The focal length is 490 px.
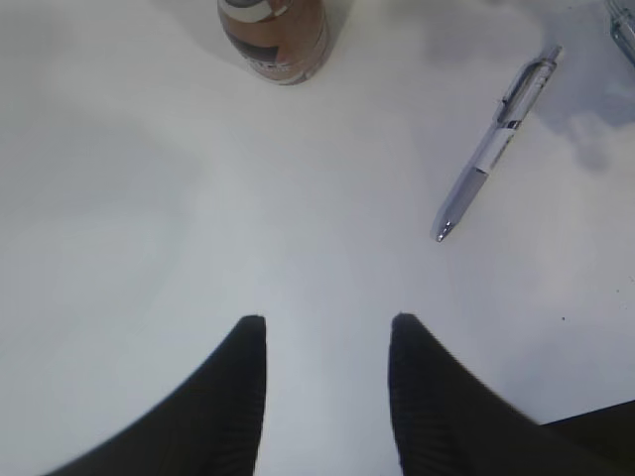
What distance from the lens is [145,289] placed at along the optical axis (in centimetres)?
36.5

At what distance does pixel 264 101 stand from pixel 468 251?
17.8 centimetres

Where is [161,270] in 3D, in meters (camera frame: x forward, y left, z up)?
(0.363, 0.116, -0.036)

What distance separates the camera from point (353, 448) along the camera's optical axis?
362mm

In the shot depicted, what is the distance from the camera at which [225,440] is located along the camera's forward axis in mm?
78

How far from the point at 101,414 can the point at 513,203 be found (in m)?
0.34

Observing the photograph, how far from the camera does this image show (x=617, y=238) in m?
0.33

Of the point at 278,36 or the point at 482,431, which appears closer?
the point at 482,431

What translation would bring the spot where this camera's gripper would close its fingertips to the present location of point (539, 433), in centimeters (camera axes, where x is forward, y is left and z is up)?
(-4.9, -3.0, 0.1)

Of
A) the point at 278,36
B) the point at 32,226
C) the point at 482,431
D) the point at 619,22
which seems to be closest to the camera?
the point at 482,431

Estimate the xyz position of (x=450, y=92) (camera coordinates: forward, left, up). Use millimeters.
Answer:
(335, -91, 88)

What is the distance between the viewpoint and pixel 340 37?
33.8 cm

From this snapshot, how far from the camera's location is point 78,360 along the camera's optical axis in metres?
0.37

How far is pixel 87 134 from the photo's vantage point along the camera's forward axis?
0.36m

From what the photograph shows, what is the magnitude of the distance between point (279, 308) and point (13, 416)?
0.748ft

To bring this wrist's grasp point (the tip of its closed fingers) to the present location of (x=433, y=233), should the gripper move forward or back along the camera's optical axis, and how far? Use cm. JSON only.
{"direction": "forward", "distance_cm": 22.3}

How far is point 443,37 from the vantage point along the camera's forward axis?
332 millimetres

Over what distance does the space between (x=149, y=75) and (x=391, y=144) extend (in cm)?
17.9

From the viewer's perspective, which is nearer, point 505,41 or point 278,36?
point 278,36

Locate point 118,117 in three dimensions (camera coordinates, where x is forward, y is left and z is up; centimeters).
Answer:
(35.5, 14.4, 7.5)

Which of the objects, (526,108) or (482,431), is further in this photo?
(526,108)

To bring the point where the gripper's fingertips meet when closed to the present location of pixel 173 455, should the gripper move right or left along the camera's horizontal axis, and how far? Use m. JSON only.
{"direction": "left", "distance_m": 0.021}

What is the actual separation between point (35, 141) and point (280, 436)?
0.930 feet

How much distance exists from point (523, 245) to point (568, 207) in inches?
1.52

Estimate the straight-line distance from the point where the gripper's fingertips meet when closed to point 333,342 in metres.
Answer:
0.24

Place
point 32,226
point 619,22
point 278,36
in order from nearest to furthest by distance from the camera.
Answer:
point 278,36, point 619,22, point 32,226

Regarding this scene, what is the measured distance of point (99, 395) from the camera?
375 mm
